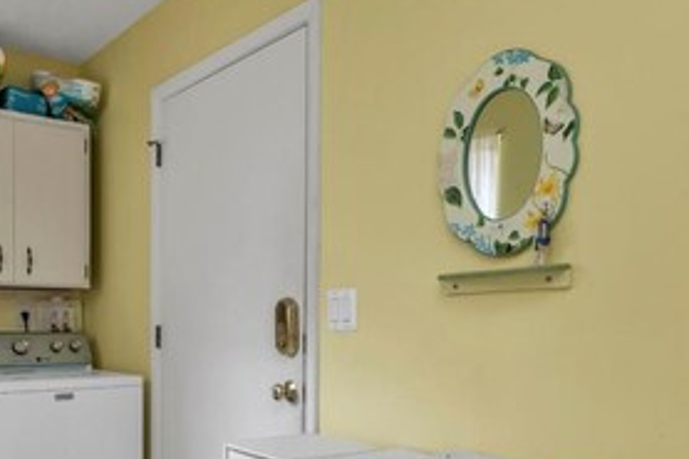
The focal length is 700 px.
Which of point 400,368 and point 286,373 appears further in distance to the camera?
point 286,373

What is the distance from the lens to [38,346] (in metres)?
3.08

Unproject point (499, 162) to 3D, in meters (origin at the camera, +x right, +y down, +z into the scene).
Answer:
(0.36, -0.15, 1.82)

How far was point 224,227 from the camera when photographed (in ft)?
8.70

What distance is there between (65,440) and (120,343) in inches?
24.8

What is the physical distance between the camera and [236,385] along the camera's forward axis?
253 cm

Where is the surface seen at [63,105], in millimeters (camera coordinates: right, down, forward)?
(-1381, -594, 3343)

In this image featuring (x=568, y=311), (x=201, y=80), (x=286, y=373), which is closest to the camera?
(x=568, y=311)

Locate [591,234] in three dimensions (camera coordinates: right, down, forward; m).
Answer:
(0.52, 0.03, 1.64)

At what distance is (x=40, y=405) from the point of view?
8.61 feet

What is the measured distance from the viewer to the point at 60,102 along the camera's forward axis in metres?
3.33

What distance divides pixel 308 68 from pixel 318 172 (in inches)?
13.8

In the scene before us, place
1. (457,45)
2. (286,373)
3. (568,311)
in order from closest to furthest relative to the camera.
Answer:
(568,311) → (457,45) → (286,373)

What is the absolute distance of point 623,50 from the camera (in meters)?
1.65

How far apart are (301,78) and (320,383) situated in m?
1.01

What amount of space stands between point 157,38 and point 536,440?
235 cm

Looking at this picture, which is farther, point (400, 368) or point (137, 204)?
point (137, 204)

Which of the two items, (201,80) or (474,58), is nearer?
(474,58)

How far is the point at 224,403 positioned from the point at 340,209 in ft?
2.98

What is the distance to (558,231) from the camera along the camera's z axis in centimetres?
170

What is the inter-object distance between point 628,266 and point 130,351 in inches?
89.8

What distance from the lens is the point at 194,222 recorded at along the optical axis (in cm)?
280

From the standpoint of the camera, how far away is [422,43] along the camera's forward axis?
2052 millimetres
